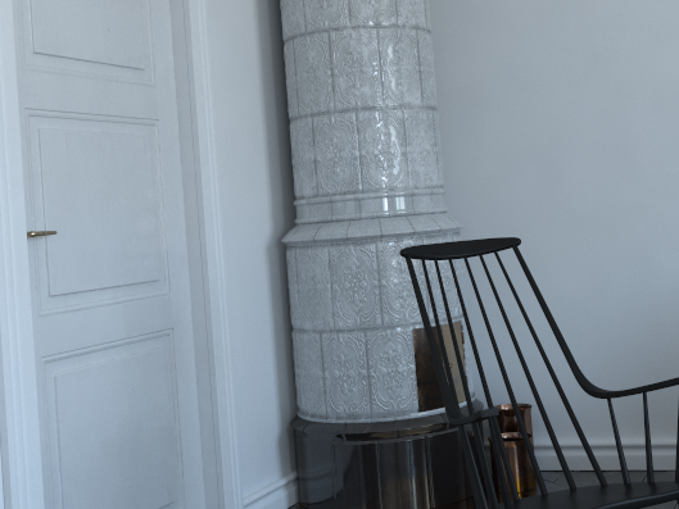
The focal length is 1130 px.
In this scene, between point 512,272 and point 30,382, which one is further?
point 512,272

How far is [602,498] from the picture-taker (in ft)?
8.89

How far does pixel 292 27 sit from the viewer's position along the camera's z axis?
440cm

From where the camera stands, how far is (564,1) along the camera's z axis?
4522mm

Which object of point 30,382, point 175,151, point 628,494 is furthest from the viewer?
point 175,151

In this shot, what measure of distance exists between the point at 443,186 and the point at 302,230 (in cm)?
73

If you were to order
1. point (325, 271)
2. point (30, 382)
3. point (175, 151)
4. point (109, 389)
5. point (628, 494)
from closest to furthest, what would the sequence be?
point (628, 494) → point (30, 382) → point (109, 389) → point (175, 151) → point (325, 271)

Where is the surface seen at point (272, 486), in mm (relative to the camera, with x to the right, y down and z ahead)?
(-245, 870, 4396)

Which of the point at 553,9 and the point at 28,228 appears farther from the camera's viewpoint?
the point at 553,9

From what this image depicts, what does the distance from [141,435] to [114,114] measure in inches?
40.9

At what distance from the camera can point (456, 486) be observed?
14.2 ft

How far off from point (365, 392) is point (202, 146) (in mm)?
1090

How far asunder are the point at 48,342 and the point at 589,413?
224 centimetres

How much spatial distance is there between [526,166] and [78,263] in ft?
6.40

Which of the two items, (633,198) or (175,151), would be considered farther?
(633,198)

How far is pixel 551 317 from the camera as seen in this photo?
126 inches

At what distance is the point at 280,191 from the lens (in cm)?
462

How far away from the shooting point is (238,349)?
426cm

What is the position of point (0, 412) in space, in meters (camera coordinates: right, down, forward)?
(-0.88, 0.41, 3.11)

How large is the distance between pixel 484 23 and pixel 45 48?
197 cm

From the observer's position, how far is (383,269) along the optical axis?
4234 millimetres

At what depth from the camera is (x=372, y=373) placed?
425 cm

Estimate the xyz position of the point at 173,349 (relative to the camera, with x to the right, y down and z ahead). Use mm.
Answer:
(-560, 319, 3975)
